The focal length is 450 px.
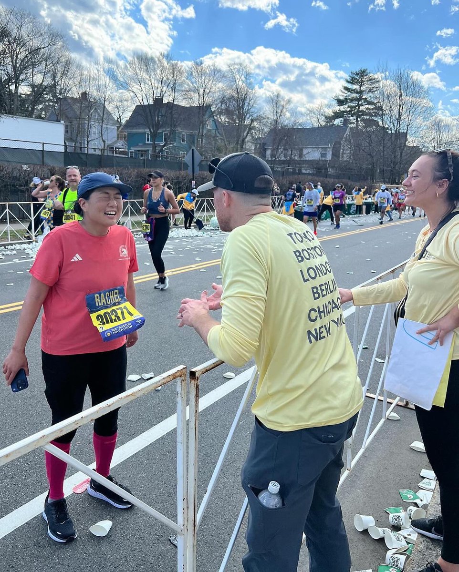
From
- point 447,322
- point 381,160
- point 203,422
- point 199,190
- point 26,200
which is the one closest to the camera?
point 447,322

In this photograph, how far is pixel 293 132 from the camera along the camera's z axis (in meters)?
54.2

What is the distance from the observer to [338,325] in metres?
1.68

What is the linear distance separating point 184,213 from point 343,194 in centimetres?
878

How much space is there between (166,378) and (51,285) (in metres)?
1.17

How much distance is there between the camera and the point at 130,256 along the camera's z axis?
9.52ft

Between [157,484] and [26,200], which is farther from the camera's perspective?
[26,200]

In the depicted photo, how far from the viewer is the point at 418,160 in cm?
222

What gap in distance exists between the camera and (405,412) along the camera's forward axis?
4000mm

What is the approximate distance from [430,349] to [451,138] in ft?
178

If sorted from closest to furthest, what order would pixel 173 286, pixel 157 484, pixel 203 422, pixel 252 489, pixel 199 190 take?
pixel 252 489 < pixel 199 190 < pixel 157 484 < pixel 203 422 < pixel 173 286

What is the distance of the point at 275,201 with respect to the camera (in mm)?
24375

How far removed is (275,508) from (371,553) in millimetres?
1264

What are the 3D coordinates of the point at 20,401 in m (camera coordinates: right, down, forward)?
(-1.79, 0.99, 3.88)

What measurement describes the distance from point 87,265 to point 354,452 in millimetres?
2315

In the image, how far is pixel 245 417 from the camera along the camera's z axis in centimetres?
380

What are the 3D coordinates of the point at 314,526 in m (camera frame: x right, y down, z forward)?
(0.35, 0.97, 1.83)

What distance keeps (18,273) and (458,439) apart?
8455 millimetres

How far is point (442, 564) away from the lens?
2098 mm

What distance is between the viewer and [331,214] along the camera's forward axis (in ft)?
69.2

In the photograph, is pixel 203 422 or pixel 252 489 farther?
pixel 203 422

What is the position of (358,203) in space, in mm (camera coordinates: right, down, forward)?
(7697, -4955, 27031)
